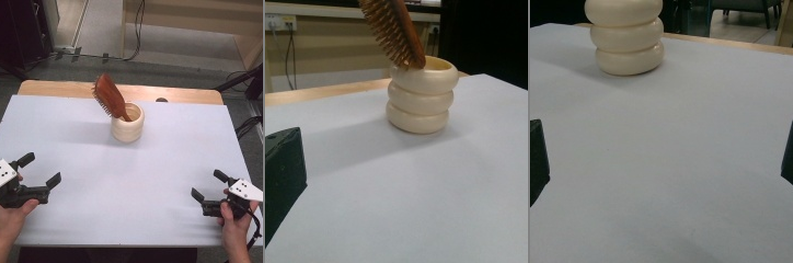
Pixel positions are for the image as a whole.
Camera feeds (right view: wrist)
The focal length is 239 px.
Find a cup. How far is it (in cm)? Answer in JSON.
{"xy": [629, 36], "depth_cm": 29.9}
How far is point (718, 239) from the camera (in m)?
0.14
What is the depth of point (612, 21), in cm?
28.6
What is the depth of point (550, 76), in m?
0.36
